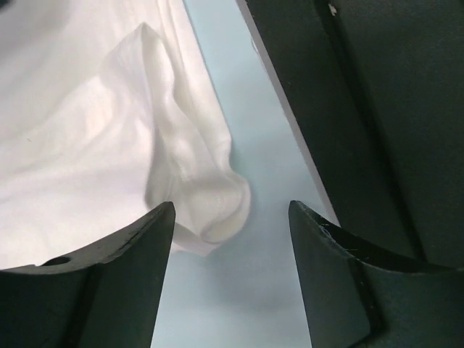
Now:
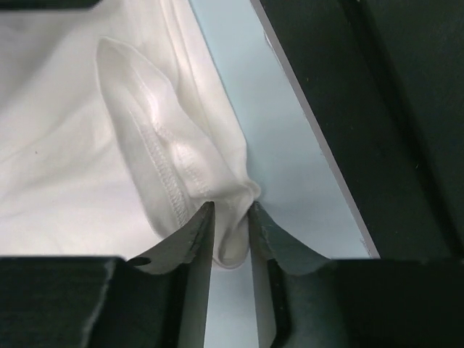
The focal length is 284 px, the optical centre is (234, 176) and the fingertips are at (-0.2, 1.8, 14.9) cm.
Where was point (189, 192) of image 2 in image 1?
[177, 180]
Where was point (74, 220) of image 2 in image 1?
[62, 207]
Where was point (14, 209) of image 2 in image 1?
[2, 196]
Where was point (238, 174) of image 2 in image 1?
[221, 166]
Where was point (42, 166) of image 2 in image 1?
[33, 153]
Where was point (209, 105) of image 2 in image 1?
[199, 101]
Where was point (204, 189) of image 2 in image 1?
[189, 178]
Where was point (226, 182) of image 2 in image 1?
[210, 172]
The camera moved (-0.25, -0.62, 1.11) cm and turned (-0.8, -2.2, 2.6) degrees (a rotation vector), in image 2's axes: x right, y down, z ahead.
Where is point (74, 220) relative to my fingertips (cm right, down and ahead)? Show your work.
Match in image 1: (62, 207)
Lens distortion: small
With the camera's turn undone = (62, 207) rotated by (0.8, 2.2, -2.6) degrees = (78, 210)
Disparity in y = 210 − 220 = -10 px
Pixels from centre = 210 − 176 = 34 px
Depth = (focal length × move down − pixels from centre × move ahead) / disparity = (284 × (-0.62) − 34 × 1.11) / (-10) = (-176.08 − 37.74) / (-10) = -213.82 / (-10) = 21.4 cm
Right of the camera = (x − centre x) × depth / focal length = (74 − 234) × 21.4 / 284 = -12.1 cm
Down from the camera = (y − centre y) × depth / focal length = (220 − 176) × 21.4 / 284 = 3.3 cm
Offset = (right, down, depth) − fingertips = (-12.1, 3.3, 21.4) − (-0.2, 1.8, 14.9) = (-11.9, 1.5, 6.5) cm
Between the fingers? no
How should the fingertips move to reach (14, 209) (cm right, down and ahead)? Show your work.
Match in image 1: (2, 196)
Lens distortion: small
With the camera's turn undone = (2, 196) rotated by (0.8, 2.2, -2.6) degrees = (21, 201)
Disparity in y = 201 − 209 = -8 px, too small to triangulate
Depth by eye ≈ 23.9 cm
Right of the camera ≈ -18.7 cm
Down from the camera ≈ 2.9 cm
Offset = (right, down, depth) − fingertips = (-18.7, 2.9, 23.9) − (-0.2, 1.8, 14.9) = (-18.5, 1.1, 9.0) cm
Between the fingers? no
